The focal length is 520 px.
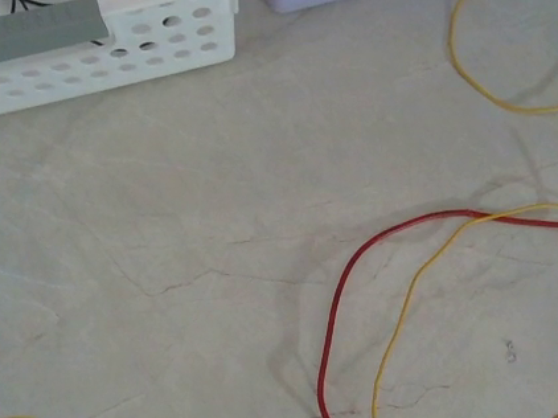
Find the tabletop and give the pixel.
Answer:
(114, 324)

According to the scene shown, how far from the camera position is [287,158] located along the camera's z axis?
292 millimetres

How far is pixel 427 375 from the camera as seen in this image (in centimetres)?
26.1

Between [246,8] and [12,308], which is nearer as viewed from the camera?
[12,308]

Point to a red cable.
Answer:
[328, 340]

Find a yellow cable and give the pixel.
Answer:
(378,378)

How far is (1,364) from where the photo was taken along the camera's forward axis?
0.26 metres

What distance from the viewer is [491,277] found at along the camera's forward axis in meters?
0.28

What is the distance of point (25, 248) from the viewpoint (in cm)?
27.6

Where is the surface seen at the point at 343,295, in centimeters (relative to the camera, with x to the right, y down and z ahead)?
(3.4, 4.6, 27.2)

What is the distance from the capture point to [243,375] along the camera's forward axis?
0.853 ft

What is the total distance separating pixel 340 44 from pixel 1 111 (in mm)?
193

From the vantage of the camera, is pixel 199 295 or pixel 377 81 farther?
pixel 377 81

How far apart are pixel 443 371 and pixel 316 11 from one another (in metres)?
0.22

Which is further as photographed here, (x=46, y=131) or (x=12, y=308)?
(x=46, y=131)

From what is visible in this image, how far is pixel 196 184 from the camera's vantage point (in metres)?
0.29

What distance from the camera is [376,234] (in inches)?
11.05

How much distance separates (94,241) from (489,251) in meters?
0.21

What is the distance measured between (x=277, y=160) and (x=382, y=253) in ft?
0.25

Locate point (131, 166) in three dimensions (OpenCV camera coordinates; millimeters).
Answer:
(-81, -23, 289)
